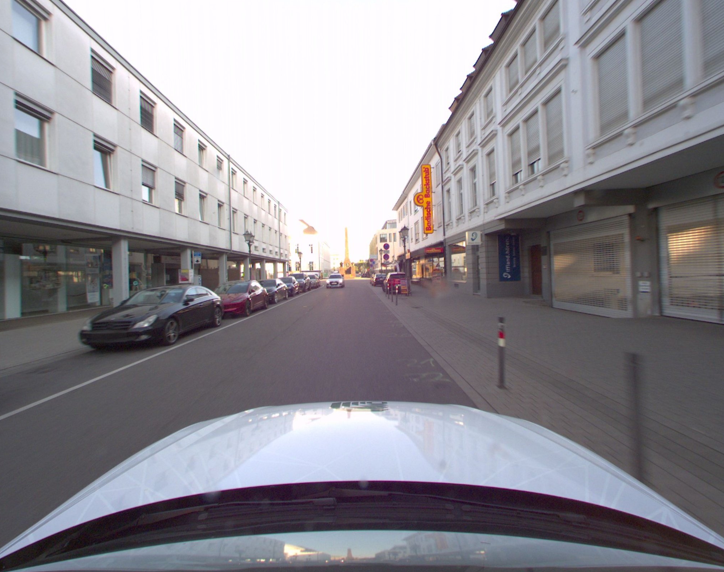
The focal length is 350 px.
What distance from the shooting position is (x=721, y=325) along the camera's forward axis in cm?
818

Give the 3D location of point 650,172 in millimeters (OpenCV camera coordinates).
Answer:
(6972, -2730, 8477)

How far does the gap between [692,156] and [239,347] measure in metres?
10.4

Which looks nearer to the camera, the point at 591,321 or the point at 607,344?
the point at 607,344

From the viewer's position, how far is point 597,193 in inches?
403

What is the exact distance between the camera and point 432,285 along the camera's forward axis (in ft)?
87.5

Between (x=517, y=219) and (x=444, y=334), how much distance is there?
31.2 feet

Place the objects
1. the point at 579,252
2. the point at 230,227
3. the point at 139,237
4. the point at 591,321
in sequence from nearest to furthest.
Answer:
the point at 591,321 → the point at 579,252 → the point at 139,237 → the point at 230,227

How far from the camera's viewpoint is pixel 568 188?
417 inches

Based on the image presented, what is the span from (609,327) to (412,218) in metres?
33.7

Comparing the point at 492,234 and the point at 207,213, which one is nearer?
the point at 492,234

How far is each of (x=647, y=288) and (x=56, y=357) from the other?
15398 mm

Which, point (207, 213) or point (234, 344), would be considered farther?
point (207, 213)

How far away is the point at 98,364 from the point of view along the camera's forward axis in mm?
6506

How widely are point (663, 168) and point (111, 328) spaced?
1290 cm

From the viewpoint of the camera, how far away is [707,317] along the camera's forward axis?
28.9 feet

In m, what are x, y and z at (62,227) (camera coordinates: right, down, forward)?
(-11.28, -2.17, 12.71)

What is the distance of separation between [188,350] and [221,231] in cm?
2151

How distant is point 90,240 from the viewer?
15731mm

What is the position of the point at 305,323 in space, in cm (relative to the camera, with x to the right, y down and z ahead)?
(-180, 115, 1092)

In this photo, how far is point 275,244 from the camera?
46664 millimetres

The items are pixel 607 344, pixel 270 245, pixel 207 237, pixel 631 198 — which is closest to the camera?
pixel 607 344

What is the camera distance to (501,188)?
15.9 meters
